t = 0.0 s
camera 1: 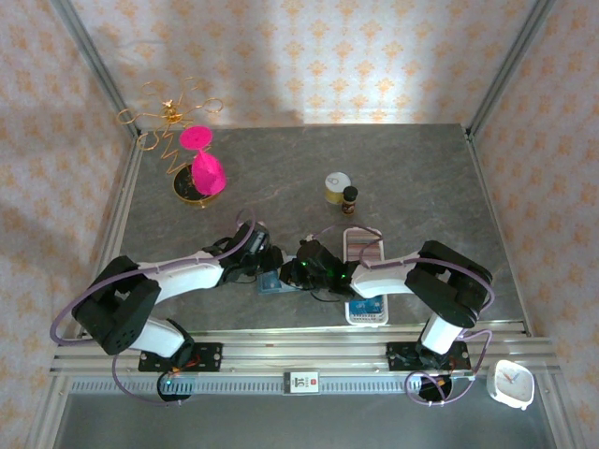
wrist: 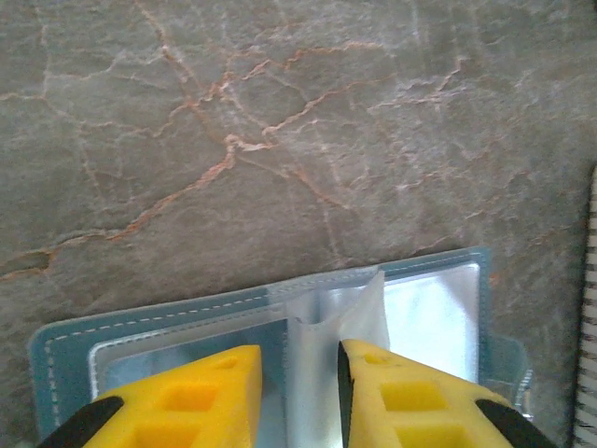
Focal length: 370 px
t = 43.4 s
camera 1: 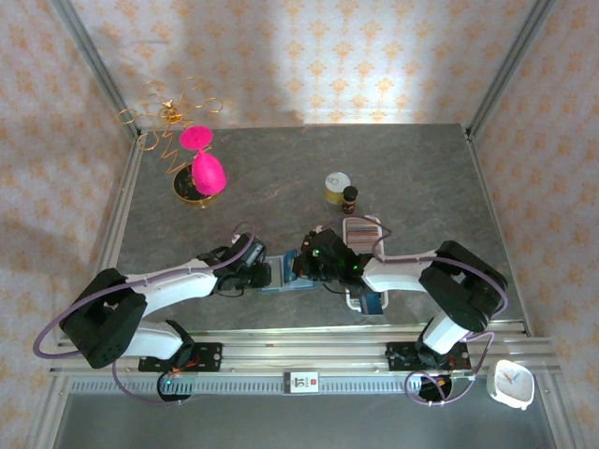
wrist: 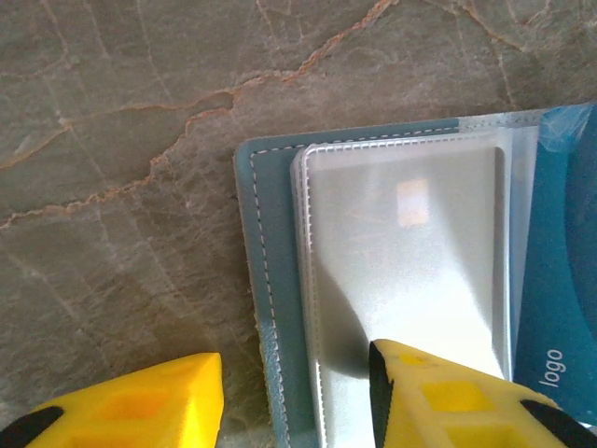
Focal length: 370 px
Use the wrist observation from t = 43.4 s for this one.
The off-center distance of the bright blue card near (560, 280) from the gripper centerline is three inches right.
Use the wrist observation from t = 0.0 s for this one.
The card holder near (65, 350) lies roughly two inches from the fingertips.
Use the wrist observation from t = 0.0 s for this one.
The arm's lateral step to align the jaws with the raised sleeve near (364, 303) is one inch right.
